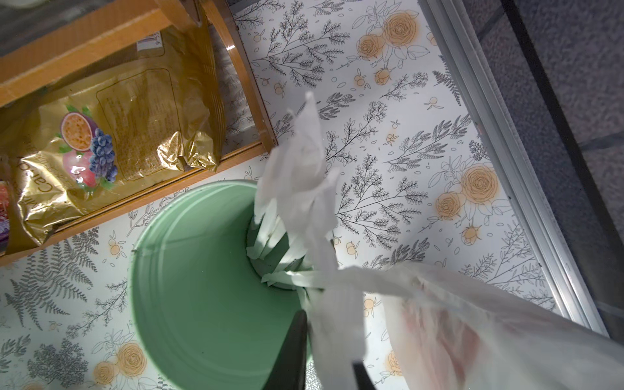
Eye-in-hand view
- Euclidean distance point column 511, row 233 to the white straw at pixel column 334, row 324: 0.269m
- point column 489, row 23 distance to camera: 0.278m
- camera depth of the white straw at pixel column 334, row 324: 0.081m
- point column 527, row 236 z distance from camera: 0.253m
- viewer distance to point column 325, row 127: 0.267m
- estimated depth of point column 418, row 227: 0.253m
